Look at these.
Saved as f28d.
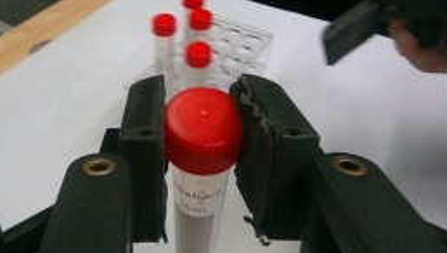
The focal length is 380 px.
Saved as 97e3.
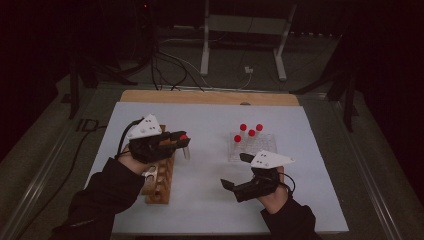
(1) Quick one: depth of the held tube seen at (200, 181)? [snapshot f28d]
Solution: Close to 9.1 cm.
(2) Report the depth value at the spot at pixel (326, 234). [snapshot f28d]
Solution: About 7.3 cm from the camera.
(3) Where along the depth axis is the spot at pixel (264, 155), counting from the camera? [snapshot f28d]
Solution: Approximately 7.9 cm.
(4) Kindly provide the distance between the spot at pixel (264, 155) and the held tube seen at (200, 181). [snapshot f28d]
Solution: Roughly 1.9 cm.
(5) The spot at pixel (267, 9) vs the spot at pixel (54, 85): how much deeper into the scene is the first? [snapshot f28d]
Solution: Close to 16.8 cm.
